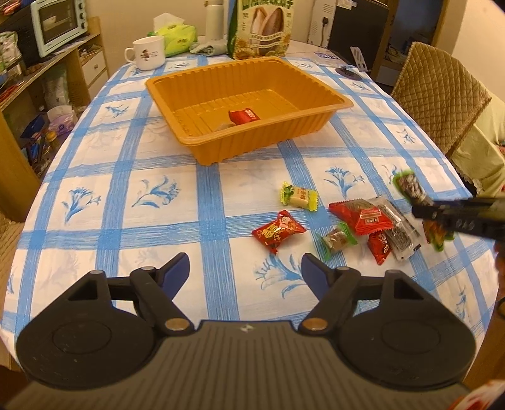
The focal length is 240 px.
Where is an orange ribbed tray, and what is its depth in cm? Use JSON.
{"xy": [311, 90], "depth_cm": 37.4}
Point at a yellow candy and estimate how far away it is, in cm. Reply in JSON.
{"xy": [298, 195], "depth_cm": 26.6}
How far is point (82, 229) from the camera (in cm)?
22.7
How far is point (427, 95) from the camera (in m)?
0.690
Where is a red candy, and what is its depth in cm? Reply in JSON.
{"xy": [277, 231], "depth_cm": 22.8}
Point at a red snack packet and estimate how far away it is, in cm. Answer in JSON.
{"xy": [245, 116], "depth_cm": 32.3}
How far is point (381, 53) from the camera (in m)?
2.106
